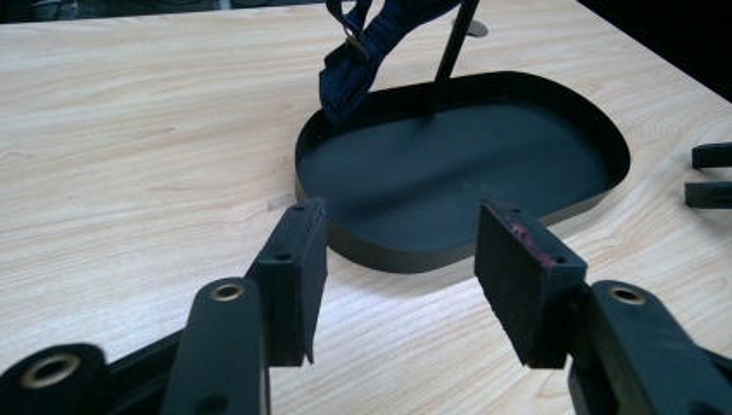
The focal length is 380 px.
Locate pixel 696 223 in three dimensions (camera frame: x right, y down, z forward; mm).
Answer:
(290, 15, 324)

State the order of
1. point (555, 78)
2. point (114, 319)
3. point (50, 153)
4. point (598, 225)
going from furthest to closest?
1. point (555, 78)
2. point (598, 225)
3. point (50, 153)
4. point (114, 319)

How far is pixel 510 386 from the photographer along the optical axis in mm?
216

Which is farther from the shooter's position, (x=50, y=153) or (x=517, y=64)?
(x=517, y=64)

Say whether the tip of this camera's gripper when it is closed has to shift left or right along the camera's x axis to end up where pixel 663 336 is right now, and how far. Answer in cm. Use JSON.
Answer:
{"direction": "right", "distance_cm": 3.5}

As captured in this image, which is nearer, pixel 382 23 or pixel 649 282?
pixel 382 23

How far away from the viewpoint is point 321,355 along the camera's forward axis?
21.0 centimetres

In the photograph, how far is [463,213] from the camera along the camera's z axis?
287mm

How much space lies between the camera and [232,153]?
288 mm

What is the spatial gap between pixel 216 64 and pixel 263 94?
2.38 inches

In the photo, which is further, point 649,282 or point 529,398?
point 649,282

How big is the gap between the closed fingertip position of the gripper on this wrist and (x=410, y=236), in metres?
0.157

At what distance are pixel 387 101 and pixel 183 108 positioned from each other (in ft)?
0.562

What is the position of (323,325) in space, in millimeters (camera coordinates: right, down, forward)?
(-24, 70, 220)

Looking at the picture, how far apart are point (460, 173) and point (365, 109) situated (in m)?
0.097

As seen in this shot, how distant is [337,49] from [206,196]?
134 millimetres

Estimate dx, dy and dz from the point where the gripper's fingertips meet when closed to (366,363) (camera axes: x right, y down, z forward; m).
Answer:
(-0.009, 0.082, 0.098)

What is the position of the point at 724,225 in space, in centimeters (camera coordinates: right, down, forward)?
(31.7, 1.6, 32.7)

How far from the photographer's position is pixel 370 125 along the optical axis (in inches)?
12.93

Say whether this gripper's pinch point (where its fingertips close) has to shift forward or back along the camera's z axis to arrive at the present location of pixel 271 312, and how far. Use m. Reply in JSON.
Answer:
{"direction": "back", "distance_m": 0.037}

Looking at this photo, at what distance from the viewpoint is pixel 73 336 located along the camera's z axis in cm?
19.6

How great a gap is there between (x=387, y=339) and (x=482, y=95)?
268mm

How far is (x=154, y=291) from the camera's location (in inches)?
8.51

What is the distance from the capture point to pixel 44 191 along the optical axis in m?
0.244

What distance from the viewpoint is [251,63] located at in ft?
1.185

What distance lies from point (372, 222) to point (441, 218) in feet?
0.175

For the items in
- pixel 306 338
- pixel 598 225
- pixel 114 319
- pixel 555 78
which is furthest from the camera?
pixel 555 78
